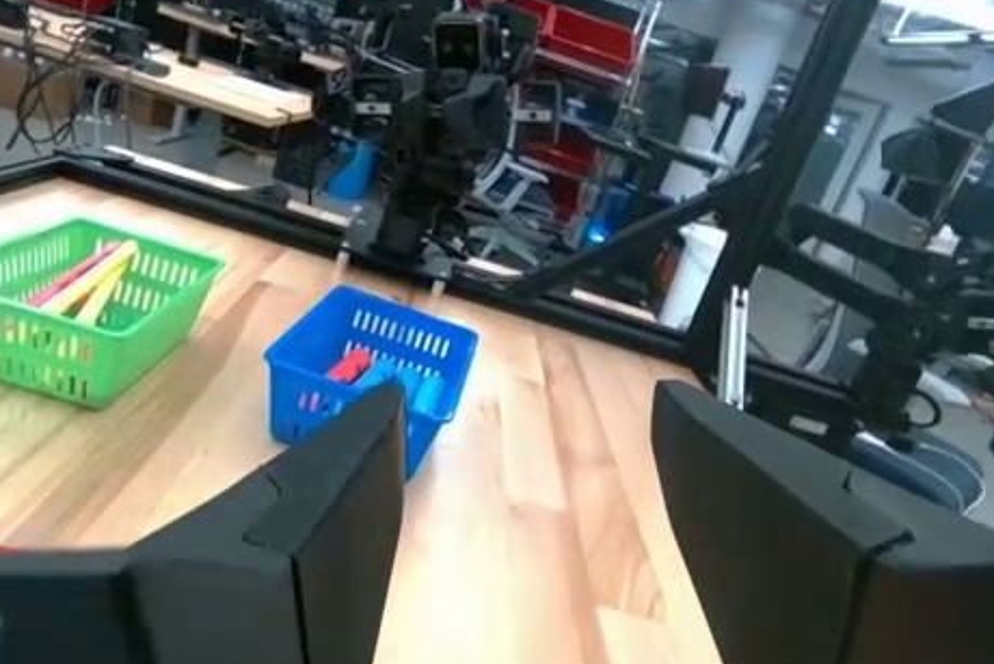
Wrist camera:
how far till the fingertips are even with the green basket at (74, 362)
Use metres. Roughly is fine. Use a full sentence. Depth-wise, along the approach, the green basket at (74, 362) lies in front of the fingers by 0.25 m.
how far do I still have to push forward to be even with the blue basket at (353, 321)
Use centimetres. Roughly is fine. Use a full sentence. Along where the gripper points, the separation between its tips and the blue basket at (353, 321) is 40 cm.
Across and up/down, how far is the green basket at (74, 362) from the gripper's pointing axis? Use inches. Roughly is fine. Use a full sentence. Aligning the claw with the green basket at (74, 362) in the end effector's frame takes 9 in left and 4 in down.
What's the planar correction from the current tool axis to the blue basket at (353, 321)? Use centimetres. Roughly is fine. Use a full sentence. The in-plane displacement from the gripper axis to the blue basket at (353, 321) amounts to 10 cm left and 15 cm down.
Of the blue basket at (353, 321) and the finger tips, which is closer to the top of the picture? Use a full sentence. The blue basket at (353, 321) is closer to the top edge than the finger tips.
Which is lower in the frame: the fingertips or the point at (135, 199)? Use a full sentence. The fingertips are lower in the frame.
